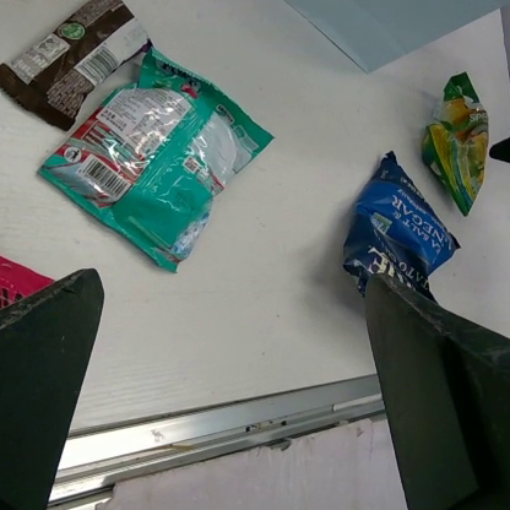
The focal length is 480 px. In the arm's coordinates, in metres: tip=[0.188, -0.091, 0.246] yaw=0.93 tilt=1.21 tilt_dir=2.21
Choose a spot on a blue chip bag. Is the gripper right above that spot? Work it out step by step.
Blue chip bag: pixel (397, 238)
Going straight down, the gripper lands at: (37, 309)
Gap right in the image ≈ 0.333 m
Gap up in the image ≈ 0.084 m
Image right, in the arm's axes = (cos(yaw), sin(yaw)) = (cos(0.93), sin(0.93)) = (0.598, 0.802)
Image up, in the arm's axes = (-sin(yaw), cos(yaw)) = (-0.802, 0.598)
Move = gap right × image right + gap up × image up = 0.333 × (0.598, 0.802) + 0.084 × (-0.802, 0.598) = (0.132, 0.317) m
Goal = tip + move = (0.188, -0.091) + (0.132, 0.317) = (0.320, 0.226) m
Length of the move = √(0.132² + 0.317²) = 0.343 m
Lined up (within 0.02 m)? 0.343 ≥ 0.02, so no
